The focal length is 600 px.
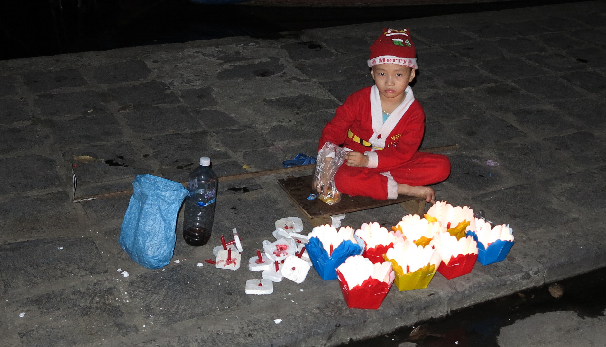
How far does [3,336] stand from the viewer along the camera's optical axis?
2.50 meters

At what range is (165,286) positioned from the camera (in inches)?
112

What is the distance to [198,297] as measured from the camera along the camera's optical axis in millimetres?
2783

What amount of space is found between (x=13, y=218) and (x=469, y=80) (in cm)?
401

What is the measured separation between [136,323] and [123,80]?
3.06m

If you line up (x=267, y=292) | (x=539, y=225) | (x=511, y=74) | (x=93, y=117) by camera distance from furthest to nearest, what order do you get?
1. (x=511, y=74)
2. (x=93, y=117)
3. (x=539, y=225)
4. (x=267, y=292)

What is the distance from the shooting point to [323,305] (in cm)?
278

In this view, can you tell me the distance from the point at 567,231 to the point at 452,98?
200 cm

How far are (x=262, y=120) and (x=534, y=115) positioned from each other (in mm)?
2223

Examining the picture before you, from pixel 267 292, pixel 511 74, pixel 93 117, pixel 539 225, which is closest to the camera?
pixel 267 292

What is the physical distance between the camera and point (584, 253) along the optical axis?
10.7ft

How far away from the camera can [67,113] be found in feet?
15.0

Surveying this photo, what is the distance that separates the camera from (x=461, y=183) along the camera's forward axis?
3881 mm

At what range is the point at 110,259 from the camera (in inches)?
118

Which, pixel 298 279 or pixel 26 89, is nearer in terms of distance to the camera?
pixel 298 279

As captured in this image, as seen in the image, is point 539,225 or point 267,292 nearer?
point 267,292

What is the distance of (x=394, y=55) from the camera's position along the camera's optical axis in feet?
10.4

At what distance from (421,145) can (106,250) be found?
7.65 ft

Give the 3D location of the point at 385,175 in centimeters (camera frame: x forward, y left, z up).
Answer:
(342, -47, -1)

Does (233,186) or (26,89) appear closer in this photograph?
(233,186)

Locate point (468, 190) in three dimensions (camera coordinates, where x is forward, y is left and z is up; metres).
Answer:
(3.81, -1.05, -0.11)

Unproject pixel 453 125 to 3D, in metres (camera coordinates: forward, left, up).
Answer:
(4.68, -1.18, 0.38)

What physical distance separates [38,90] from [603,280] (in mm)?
4349
